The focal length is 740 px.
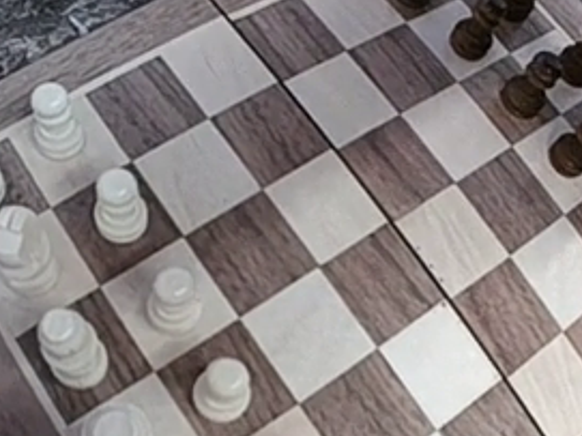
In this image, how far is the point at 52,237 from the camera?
0.713 feet

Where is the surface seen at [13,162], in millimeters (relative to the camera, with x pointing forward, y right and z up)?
(225, -88, 19)

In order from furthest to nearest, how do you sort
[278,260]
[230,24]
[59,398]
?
[230,24]
[278,260]
[59,398]

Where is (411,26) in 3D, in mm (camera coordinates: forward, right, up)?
(271, 46, 72)

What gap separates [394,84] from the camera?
25.9 cm

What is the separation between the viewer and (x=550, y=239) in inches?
9.61

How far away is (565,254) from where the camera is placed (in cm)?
24.3

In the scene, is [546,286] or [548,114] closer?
[546,286]

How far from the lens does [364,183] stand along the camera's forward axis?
0.788 feet

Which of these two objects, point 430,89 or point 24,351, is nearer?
point 24,351

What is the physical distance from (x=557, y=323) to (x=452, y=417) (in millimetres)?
50

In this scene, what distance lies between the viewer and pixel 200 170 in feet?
0.764

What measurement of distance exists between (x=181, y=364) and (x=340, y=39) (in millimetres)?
130

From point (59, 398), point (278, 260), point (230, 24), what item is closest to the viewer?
point (59, 398)

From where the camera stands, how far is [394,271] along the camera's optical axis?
0.229 m

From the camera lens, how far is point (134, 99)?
0.240m

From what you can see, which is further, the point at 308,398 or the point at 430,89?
the point at 430,89

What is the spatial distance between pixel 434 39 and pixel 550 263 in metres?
0.093

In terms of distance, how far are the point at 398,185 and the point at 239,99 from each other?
0.197ft

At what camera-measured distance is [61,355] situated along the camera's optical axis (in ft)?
0.576

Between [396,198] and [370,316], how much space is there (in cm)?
4.2

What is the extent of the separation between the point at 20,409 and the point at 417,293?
12.5cm

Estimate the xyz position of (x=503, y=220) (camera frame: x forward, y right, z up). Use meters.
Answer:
(0.244, 0.072, 0.000)
